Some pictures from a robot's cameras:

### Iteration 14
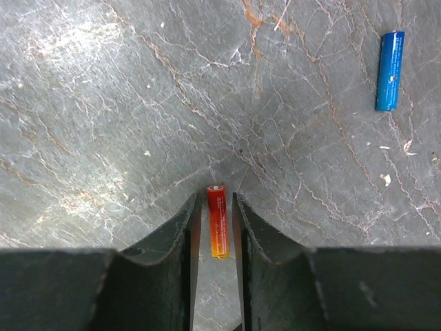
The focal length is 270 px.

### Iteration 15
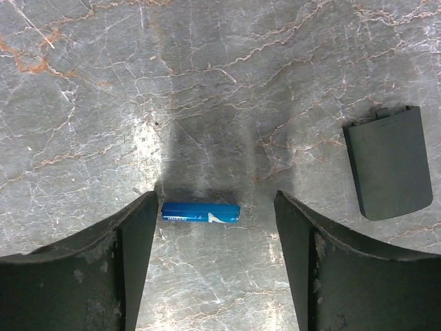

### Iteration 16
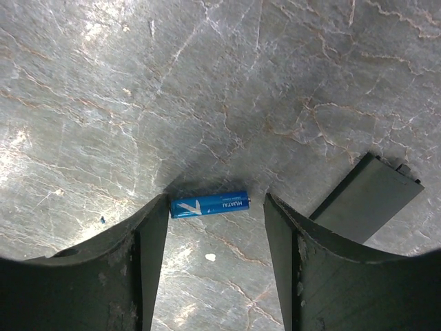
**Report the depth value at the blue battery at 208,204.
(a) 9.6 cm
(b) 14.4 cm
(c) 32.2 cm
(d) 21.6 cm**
b

